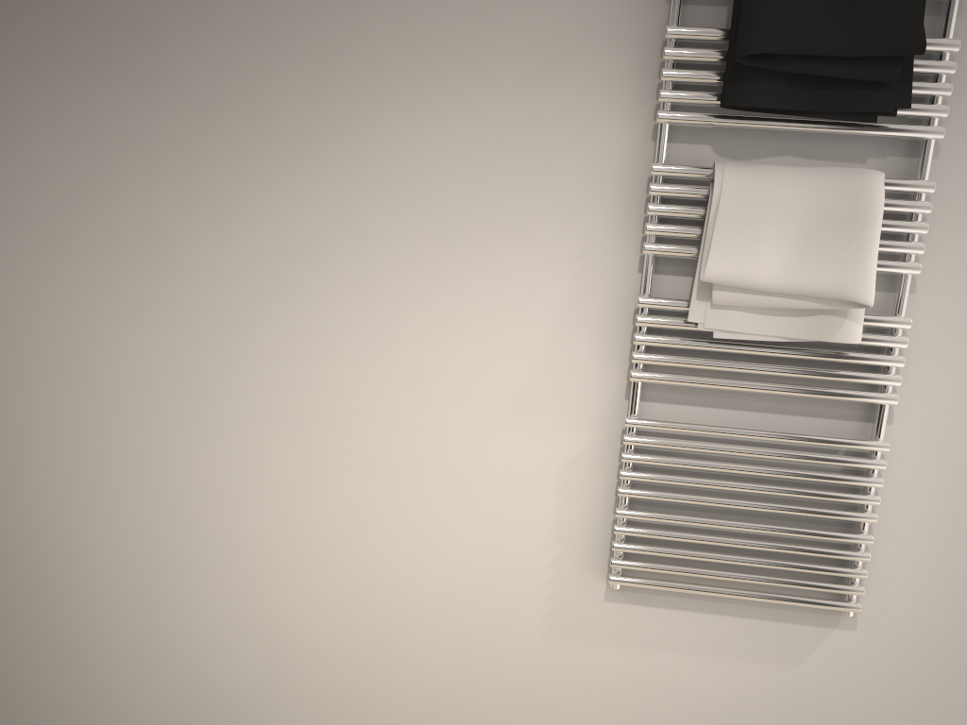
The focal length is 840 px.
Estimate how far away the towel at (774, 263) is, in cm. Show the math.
Edge pixels: (699, 252), (878, 252)
Physical span ≈ 30.7 cm
Apparent span = 878 - 699 = 179 px
Distance from the camera = focal length * physical span / apparent span = 840 * 30.7 / 179 = 144.1 cm
